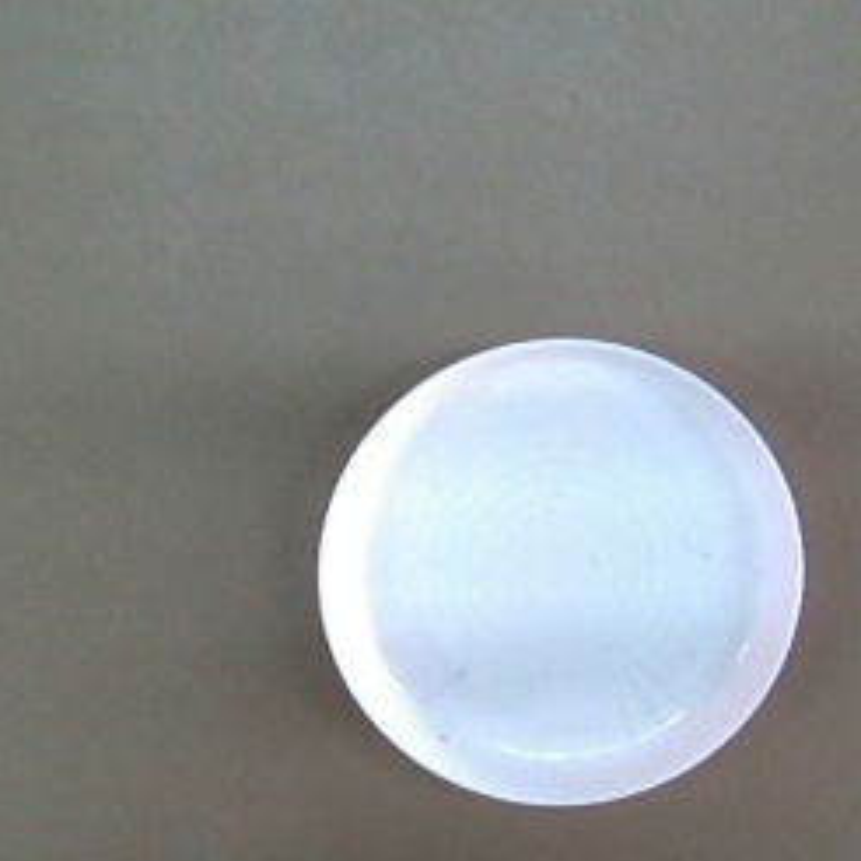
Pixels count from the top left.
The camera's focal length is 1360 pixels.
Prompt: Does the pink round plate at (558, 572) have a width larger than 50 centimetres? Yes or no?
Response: No.

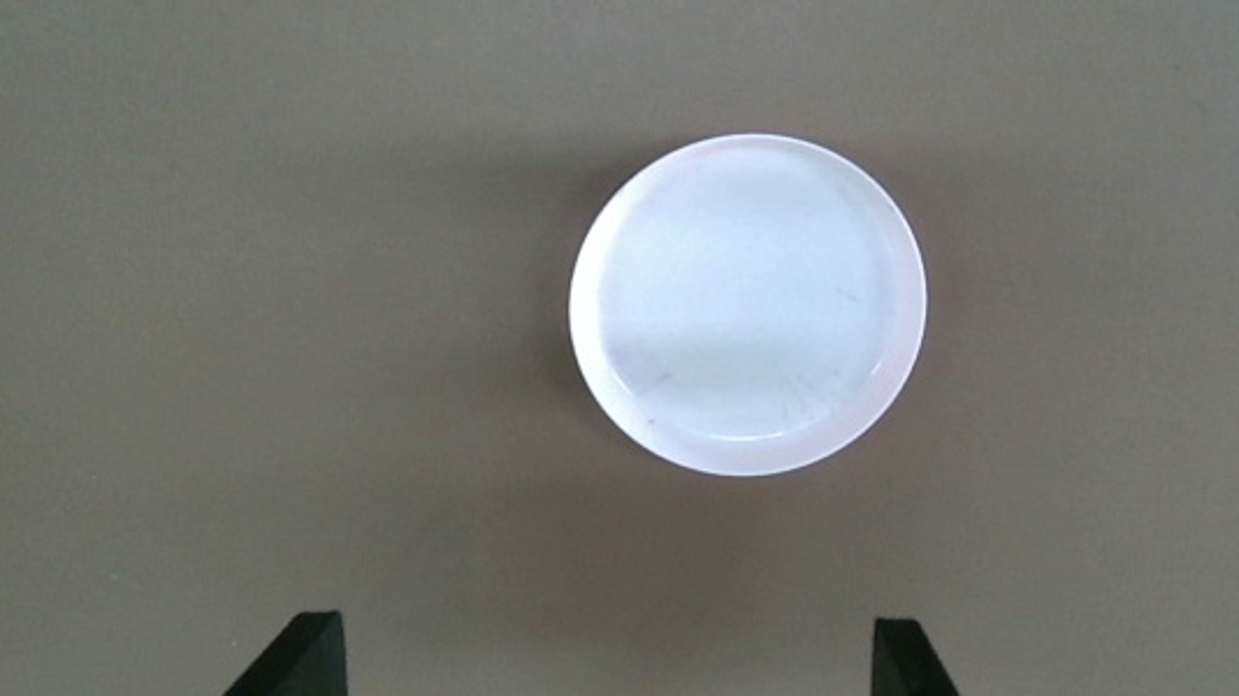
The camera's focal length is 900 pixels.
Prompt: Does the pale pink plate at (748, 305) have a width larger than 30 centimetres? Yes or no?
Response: No.

